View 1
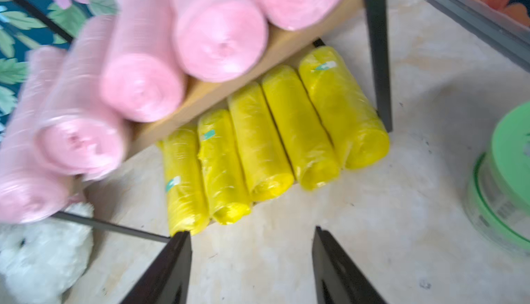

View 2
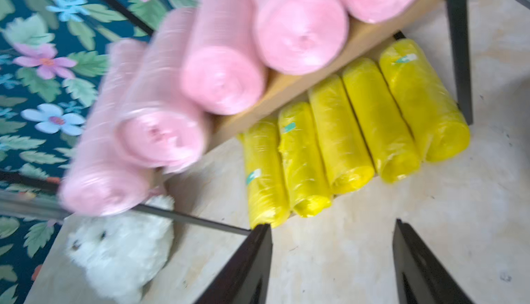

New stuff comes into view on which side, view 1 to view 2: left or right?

Left.

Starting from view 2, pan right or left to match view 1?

Right.

